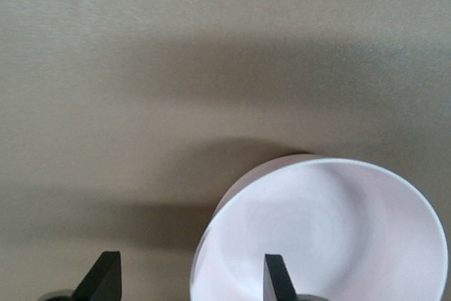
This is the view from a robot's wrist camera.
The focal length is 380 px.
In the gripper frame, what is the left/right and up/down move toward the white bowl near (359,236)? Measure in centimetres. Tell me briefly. You'd go 9.1 cm to the right and 0.6 cm up.
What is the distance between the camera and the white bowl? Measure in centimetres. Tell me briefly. The white bowl sits about 21.1 cm away.
